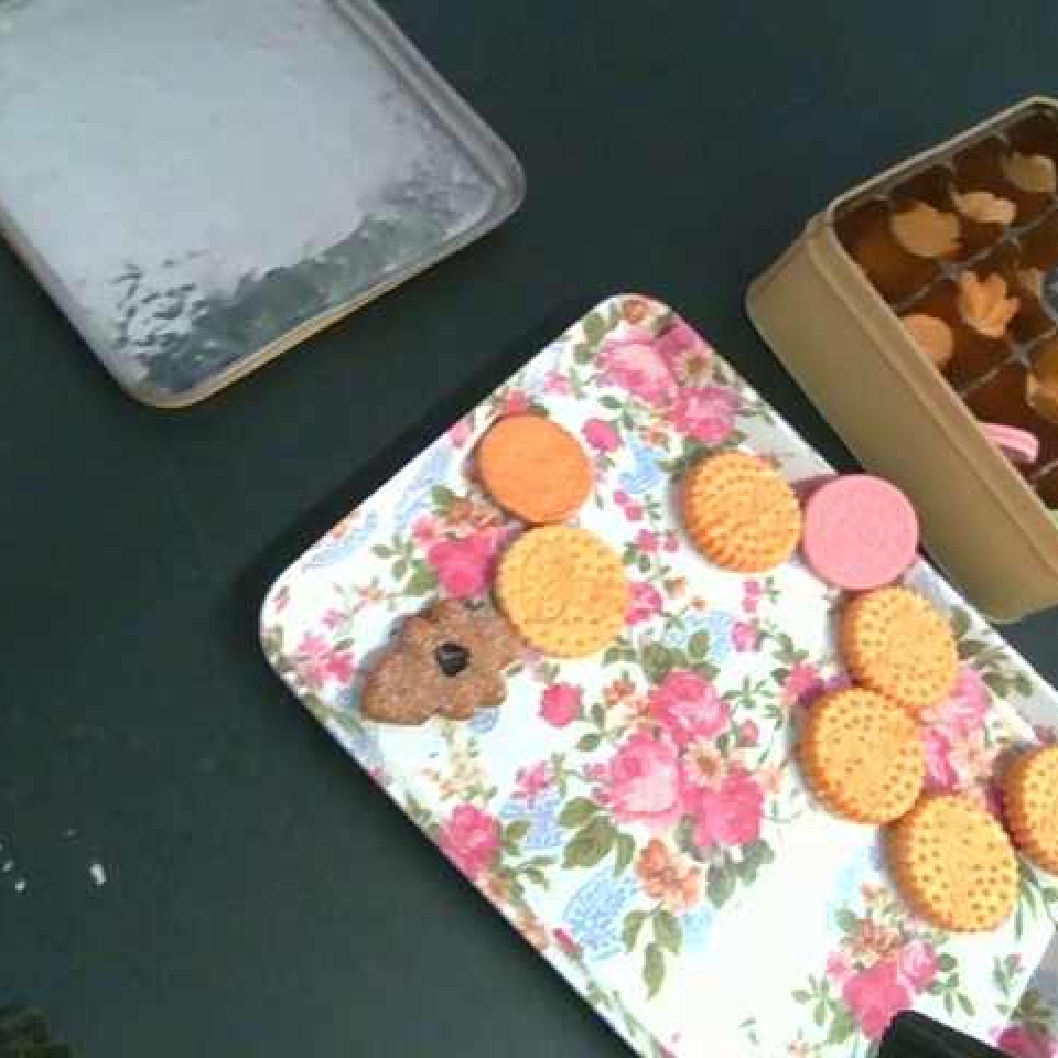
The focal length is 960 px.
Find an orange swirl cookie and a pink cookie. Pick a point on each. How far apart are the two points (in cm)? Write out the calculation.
Orange swirl cookie: at (563, 594), depth: about 33.2 cm
Pink cookie: at (856, 516), depth: about 37.1 cm
Offset across the image: about 12.1 cm
Depth offset = 37.1 - 33.2 = 3.9 cm
Distance = sqrt(offset across the image^2 + depth offset^2) = sqrt(12.1^2 + 3.9^2) = 12.7 cm
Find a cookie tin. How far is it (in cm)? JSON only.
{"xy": [225, 164], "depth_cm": 36.2}
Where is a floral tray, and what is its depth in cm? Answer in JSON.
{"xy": [616, 803], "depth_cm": 31.8}
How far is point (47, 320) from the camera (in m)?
0.33
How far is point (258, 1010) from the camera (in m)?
0.27
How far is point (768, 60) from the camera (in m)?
0.47
